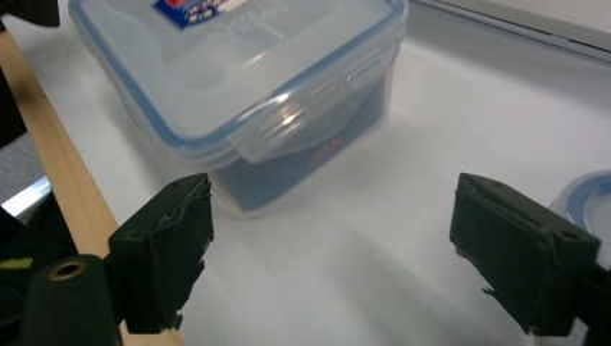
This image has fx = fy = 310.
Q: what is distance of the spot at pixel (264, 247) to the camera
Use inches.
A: 6.3 in, roughly.
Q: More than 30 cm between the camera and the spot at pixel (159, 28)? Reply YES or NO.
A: NO
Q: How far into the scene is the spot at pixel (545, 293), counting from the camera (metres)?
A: It's roughly 0.064 m from the lens.
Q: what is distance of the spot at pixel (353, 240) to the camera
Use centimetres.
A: The spot at pixel (353, 240) sits about 15.4 cm away.
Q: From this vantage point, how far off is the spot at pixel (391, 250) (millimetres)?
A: I'd estimate 148 mm.
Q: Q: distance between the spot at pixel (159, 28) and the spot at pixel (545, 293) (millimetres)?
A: Best guess: 187 mm.
